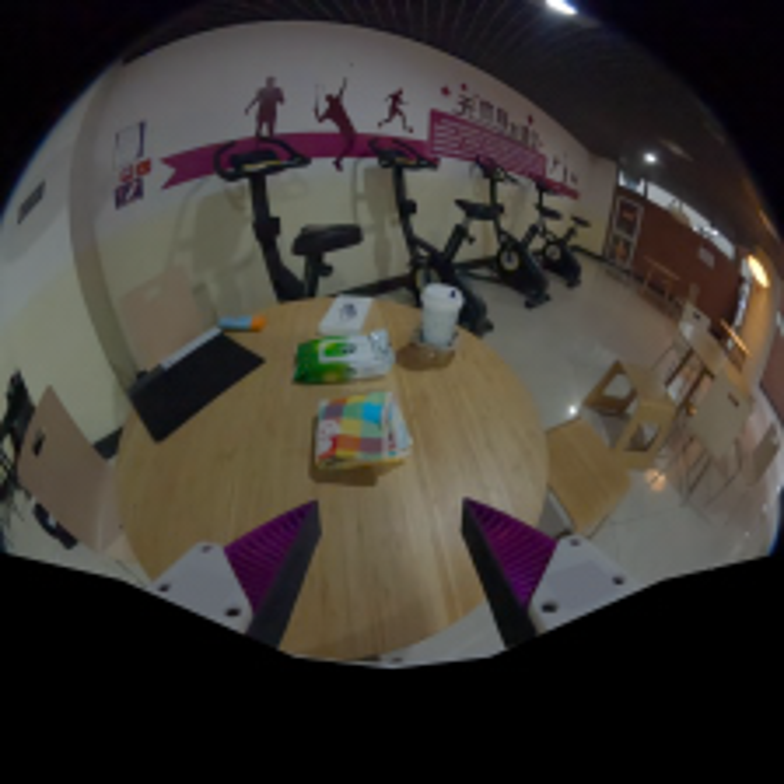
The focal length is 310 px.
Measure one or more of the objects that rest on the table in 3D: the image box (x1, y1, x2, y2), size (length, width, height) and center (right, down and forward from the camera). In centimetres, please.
colorful plaid cloth: [315, 392, 413, 469], [15.0, 11.8, 5.7], [-4.7, 6.7, 49.3] cm

